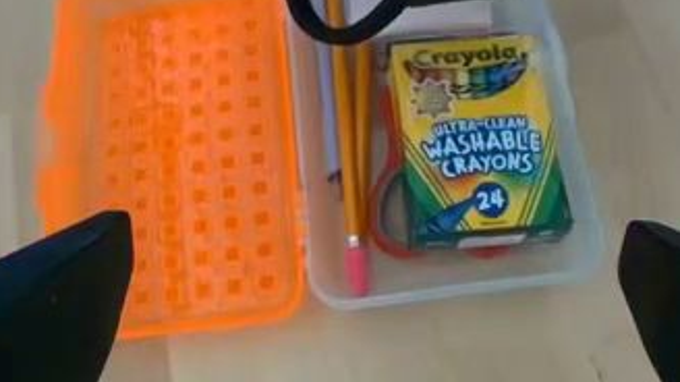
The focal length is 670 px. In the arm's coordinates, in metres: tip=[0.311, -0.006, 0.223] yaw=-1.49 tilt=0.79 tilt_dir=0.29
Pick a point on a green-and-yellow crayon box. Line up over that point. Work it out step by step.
Green-and-yellow crayon box: at (479, 144)
Going straight down, the gripper lands at: (442, 371)
Gap right in the image ≈ 0.027 m
Gap up in the image ≈ 0.094 m
Image right, in the arm's axes = (cos(yaw), sin(yaw)) = (cos(-1.49), sin(-1.49)) = (0.081, -0.997)
Image up, in the arm's axes = (-sin(yaw), cos(yaw)) = (0.997, 0.081)
Move = gap right · image right + gap up · image up = 0.027 · (0.081, -0.997) + 0.094 · (0.997, 0.081) = (0.096, -0.019) m
Goal = tip + move = (0.311, -0.006) + (0.096, -0.019) = (0.407, -0.025) m
Length of the move = √(0.096² + (-0.019)²) = 0.098 m
Already lined up (within 0.02 m)? 0.098 ≥ 0.02, so no
